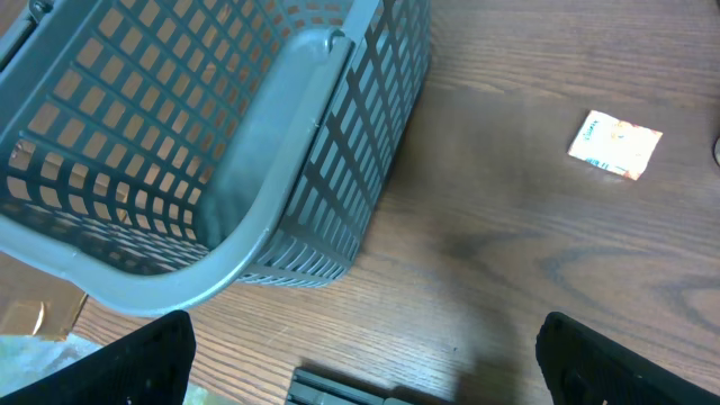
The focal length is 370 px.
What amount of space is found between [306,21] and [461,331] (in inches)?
18.53

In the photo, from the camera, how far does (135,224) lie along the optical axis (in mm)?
381

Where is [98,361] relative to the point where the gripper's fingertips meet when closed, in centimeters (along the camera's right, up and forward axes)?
(-5.0, 0.3, -2.6)

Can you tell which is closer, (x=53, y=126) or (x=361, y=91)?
(x=361, y=91)

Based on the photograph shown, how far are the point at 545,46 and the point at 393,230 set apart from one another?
316mm

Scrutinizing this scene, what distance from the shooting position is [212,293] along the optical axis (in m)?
0.163

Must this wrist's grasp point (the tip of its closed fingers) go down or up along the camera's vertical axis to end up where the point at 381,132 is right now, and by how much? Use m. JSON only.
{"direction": "up", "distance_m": 0.103}

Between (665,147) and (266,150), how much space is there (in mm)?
477

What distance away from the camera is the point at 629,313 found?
0.353 m

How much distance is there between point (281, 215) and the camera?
6.92 inches

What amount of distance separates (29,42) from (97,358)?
0.369m

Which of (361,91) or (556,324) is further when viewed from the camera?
(361,91)

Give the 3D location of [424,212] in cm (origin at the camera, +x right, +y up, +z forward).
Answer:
(7.4, -1.1, 44.1)

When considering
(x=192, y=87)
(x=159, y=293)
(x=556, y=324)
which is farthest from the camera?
(x=192, y=87)

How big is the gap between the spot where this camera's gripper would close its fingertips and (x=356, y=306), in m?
0.339

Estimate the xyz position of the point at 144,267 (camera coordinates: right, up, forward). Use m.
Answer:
(-0.123, -0.036, 0.203)

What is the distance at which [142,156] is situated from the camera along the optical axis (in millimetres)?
405

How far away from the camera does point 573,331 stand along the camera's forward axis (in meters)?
0.080

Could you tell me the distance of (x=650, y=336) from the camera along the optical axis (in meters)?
0.342

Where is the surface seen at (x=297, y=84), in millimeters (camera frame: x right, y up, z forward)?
(-95, 170, 528)

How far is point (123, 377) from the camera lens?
0.074m

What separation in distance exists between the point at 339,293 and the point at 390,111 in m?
0.216

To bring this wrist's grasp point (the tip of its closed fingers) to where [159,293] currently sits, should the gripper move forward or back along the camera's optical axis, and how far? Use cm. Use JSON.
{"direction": "forward", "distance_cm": 7.0}

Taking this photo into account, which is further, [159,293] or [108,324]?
[108,324]

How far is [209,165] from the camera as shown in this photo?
49.3 centimetres

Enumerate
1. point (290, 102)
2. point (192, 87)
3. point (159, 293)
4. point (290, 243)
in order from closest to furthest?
point (159, 293)
point (290, 243)
point (192, 87)
point (290, 102)

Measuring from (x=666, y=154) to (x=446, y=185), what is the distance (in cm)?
23.8
